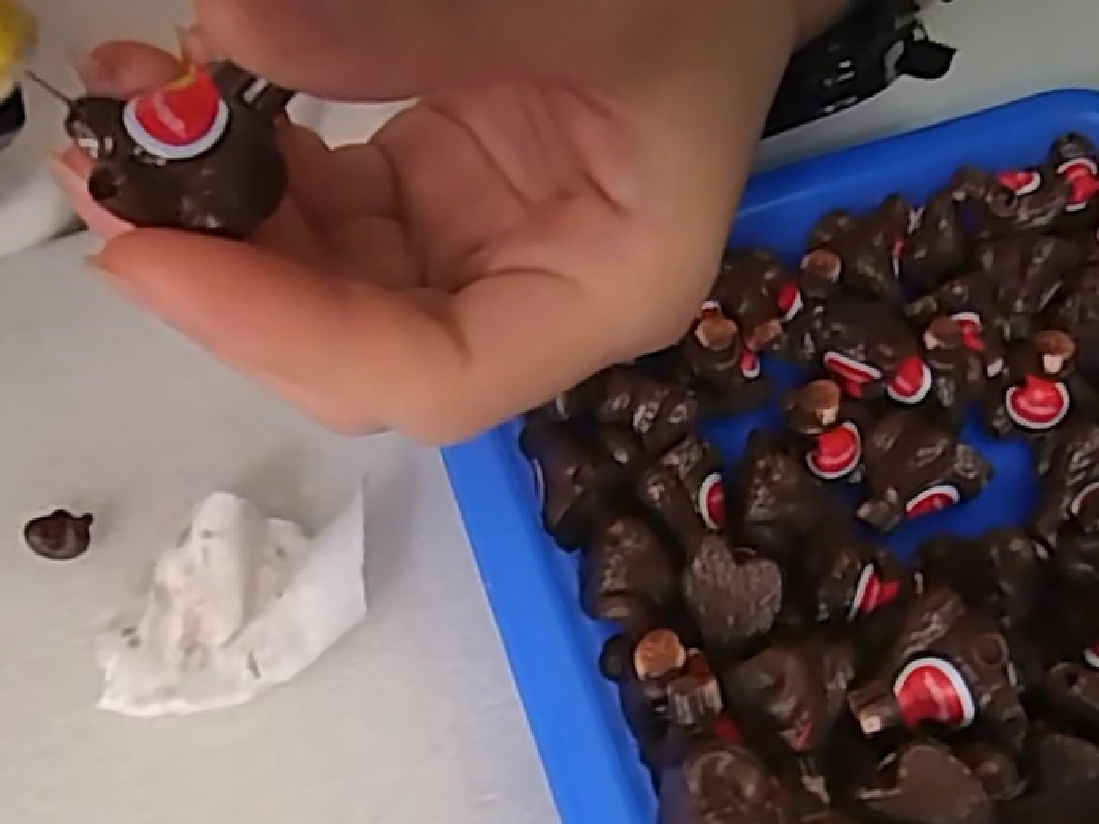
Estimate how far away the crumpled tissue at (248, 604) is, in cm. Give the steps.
Endpoints: (106, 622), (361, 621)
Physical span ≈ 4.6 cm
Span in pixels = √((361 − 106)² + (622 − 621)²) = 255 px
Focal length ≈ 1050 px
Depth = focal length × physical span / span in pixels = 1050 × 4.6 / 255 = 18.9 cm
